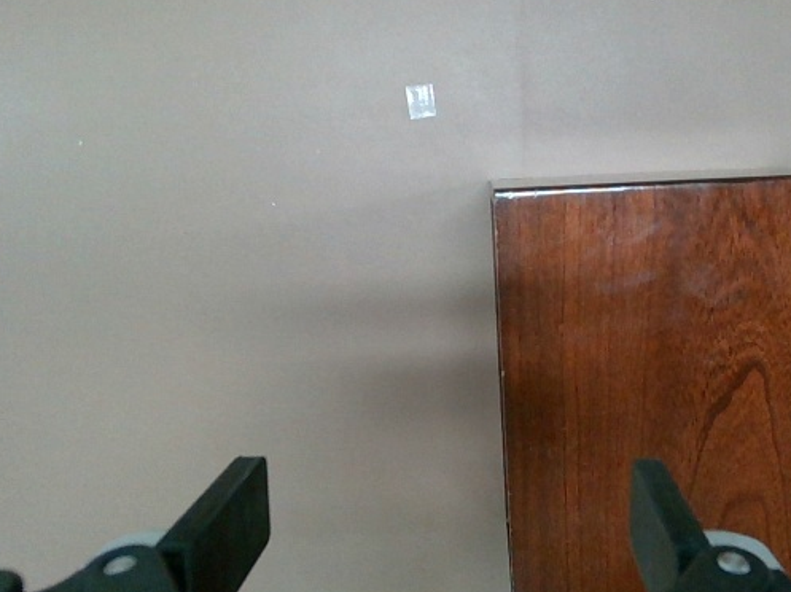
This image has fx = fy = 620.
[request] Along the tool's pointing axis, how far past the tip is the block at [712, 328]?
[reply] 21.4 cm
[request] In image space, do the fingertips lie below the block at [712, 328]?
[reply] yes
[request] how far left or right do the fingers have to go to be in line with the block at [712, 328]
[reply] right 14.7 cm
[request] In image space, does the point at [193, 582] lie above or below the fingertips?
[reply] below
